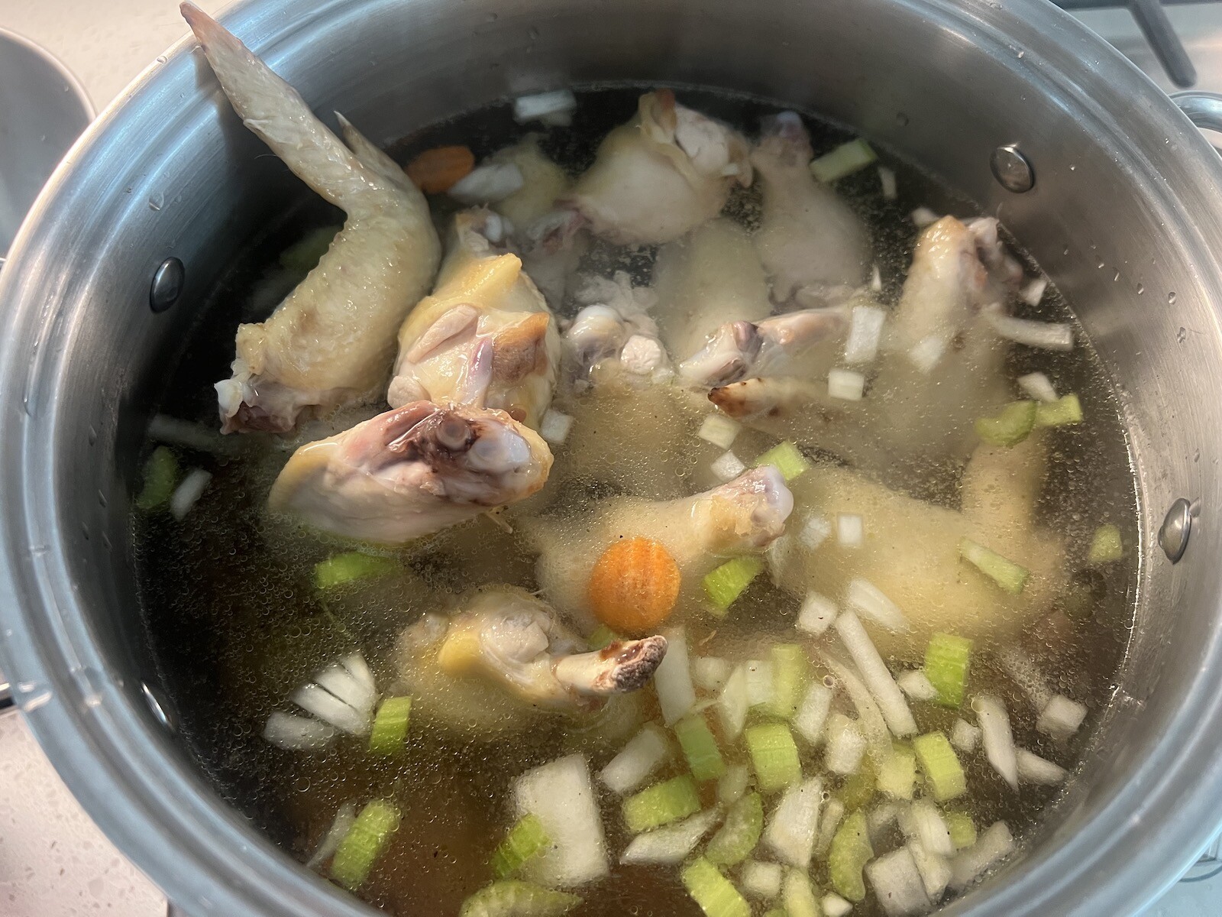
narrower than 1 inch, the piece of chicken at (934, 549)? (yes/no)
No
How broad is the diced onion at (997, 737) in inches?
~0.3 inches
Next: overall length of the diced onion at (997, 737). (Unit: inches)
~1.0 inches
